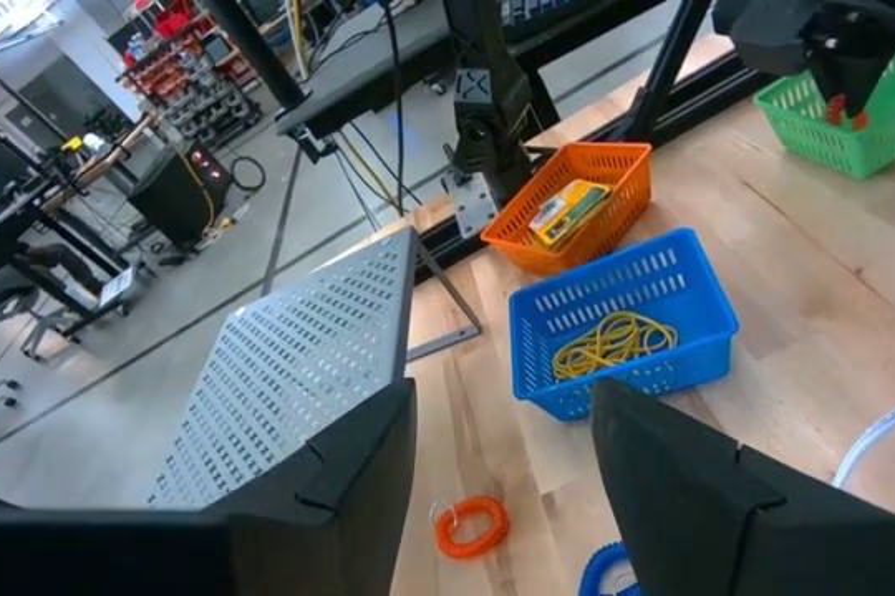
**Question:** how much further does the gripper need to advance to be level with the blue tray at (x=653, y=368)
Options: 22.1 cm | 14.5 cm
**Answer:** 22.1 cm

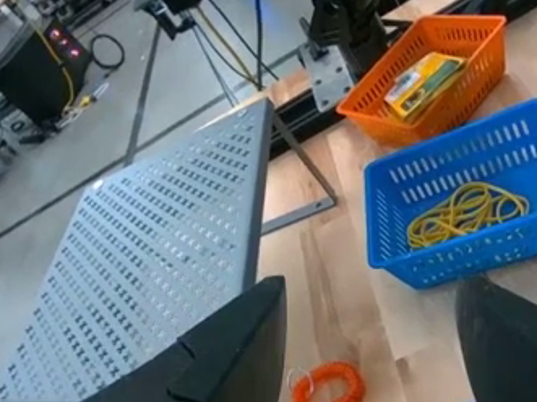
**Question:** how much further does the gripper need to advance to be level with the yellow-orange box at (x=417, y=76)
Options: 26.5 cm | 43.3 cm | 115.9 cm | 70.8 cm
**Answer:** 43.3 cm

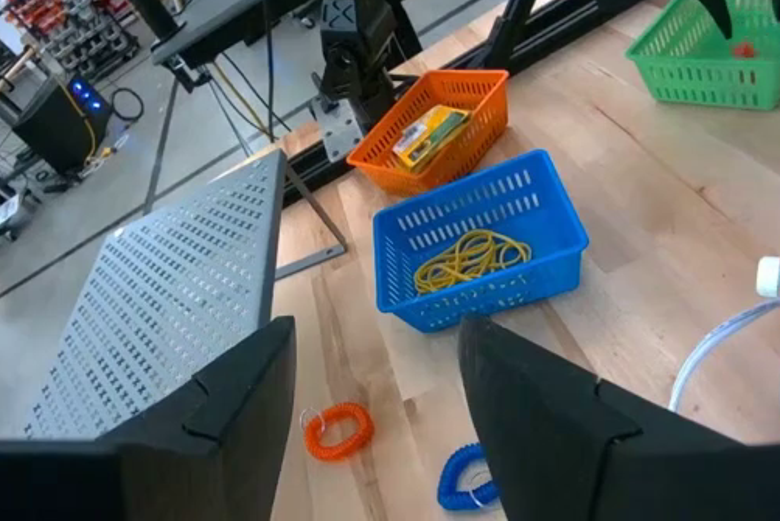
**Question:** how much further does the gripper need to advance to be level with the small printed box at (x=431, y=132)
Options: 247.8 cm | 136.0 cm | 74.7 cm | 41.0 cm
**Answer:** 41.0 cm

